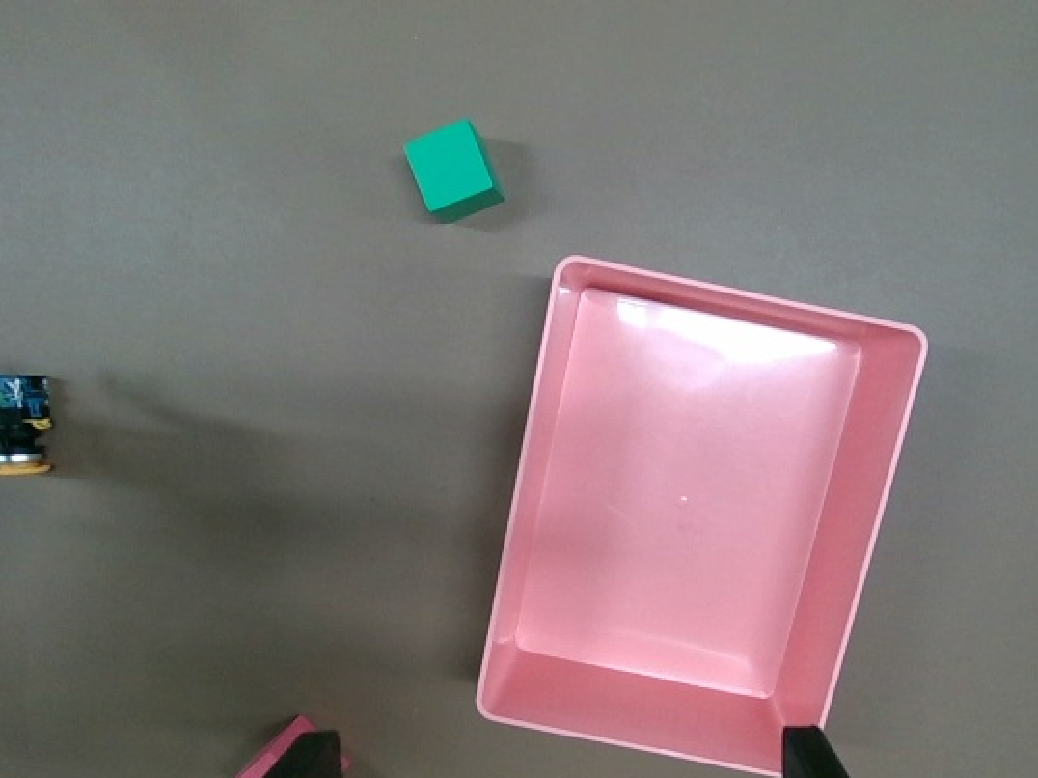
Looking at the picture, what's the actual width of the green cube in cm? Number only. 5.1
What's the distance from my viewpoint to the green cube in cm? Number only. 50.6
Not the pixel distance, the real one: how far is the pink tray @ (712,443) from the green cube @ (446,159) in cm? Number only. 28.1
